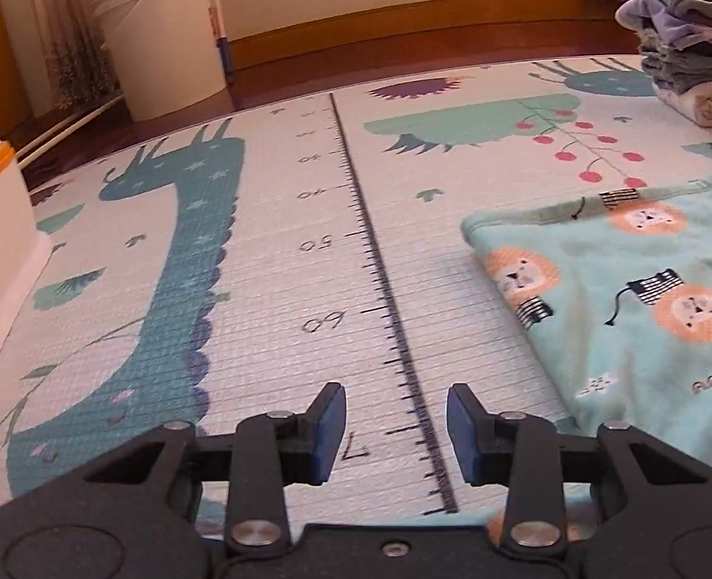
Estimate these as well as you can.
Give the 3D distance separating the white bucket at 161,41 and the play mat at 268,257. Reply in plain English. Measured point to point, the white bucket at 161,41 and the play mat at 268,257 are 91.9 cm apart.
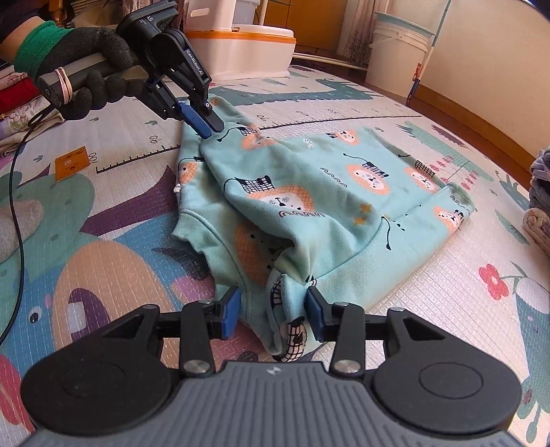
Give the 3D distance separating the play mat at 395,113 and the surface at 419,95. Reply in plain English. Measured point to point, the play mat at 395,113 and the surface at 419,95 are 92.6 cm apart.
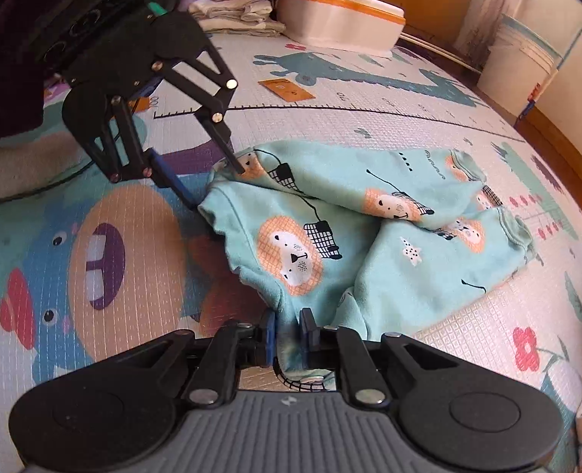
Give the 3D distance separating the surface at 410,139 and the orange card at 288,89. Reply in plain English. Measured point to point, the surface at 410,139 and the orange card at 288,89 are 21.0 cm apart.
